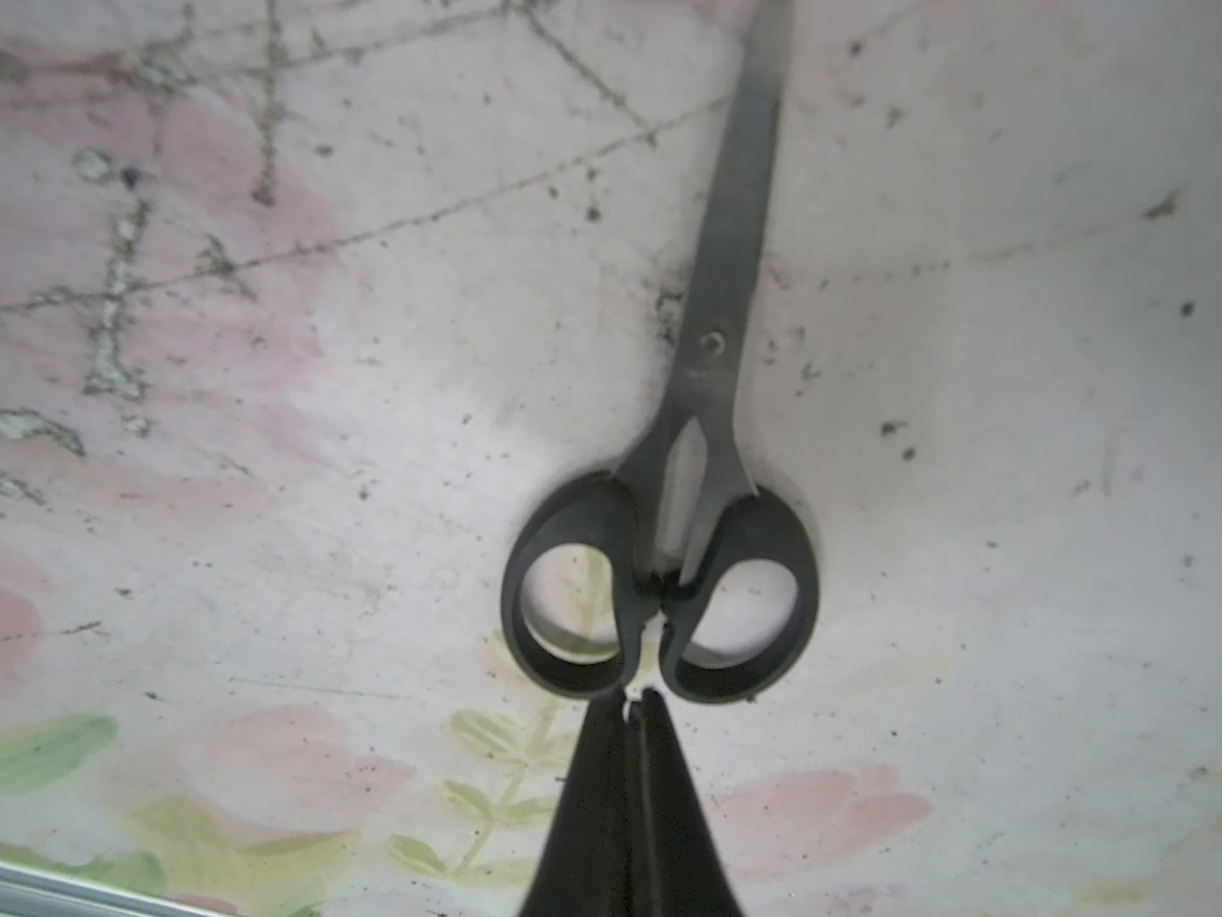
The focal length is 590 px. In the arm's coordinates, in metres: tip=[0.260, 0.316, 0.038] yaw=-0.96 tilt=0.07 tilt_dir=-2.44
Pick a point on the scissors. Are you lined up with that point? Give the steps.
Scissors: pixel (601, 512)
Going straight down, the gripper lands at: (622, 613)
Offset right in the picture ≈ -0.004 m
Offset up in the picture ≈ 0.024 m
Picture right, in the arm's axes = (cos(yaw), sin(yaw)) = (cos(-0.96), sin(-0.96)) = (0.574, -0.819)
Picture up, in the arm's axes = (-sin(yaw), cos(yaw)) = (0.819, 0.574)
Move = offset right × picture right + offset up × picture up = -0.004 × (0.574, -0.819) + 0.024 × (0.819, 0.574) = (0.017, 0.017) m
Target = tip + move = (0.260, 0.316) + (0.017, 0.017) = (0.277, 0.333) m
Length of the move = √(0.017² + 0.017²) = 0.024 m
Lined up (within 0.02 m)? 0.024 ≥ 0.02, so no
